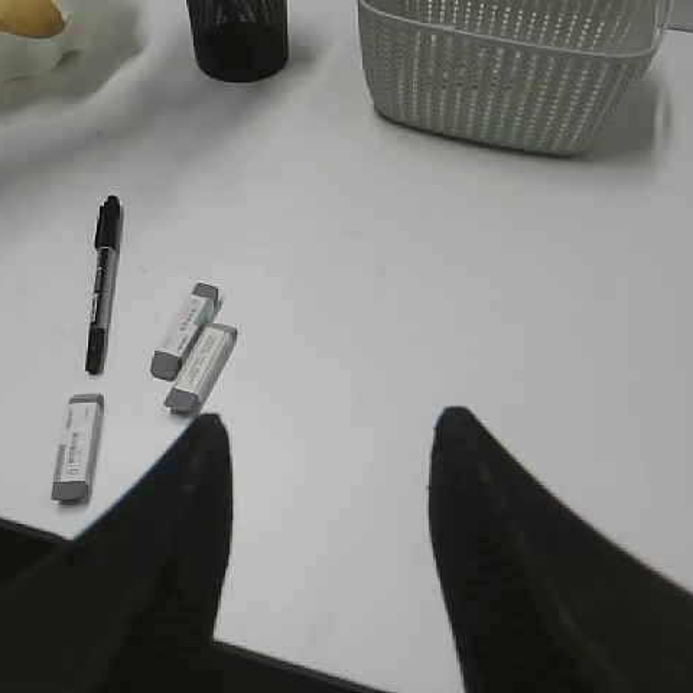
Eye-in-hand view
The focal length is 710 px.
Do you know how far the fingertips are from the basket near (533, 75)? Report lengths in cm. approx. 37.9 cm
